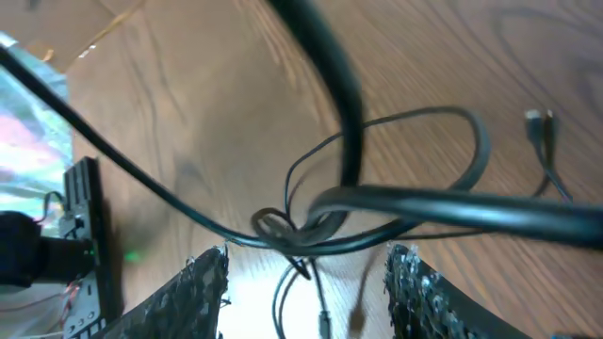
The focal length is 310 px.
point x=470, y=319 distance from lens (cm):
5.6
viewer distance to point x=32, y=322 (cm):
40.8
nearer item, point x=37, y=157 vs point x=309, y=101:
point x=309, y=101
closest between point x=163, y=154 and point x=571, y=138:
point x=571, y=138
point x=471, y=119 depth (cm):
33.1
